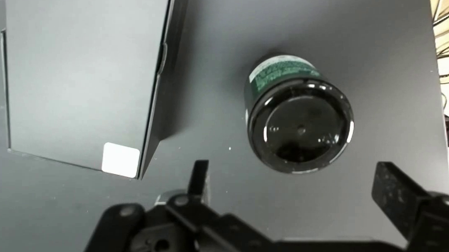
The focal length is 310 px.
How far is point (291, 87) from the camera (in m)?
0.183
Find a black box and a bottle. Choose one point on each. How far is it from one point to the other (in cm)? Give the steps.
Black box: at (81, 70), depth ≈ 20.4 cm
Bottle: at (301, 128), depth ≈ 19.1 cm
Difference across the image ≈ 14.9 cm
Depth difference = 20.4 − 19.1 = 1.3 cm
Distance = √(difference across the image² + depth difference²) = √(14.9² + 1.3²) = 15.0 cm
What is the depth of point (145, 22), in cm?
19.0
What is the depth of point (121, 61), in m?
0.201
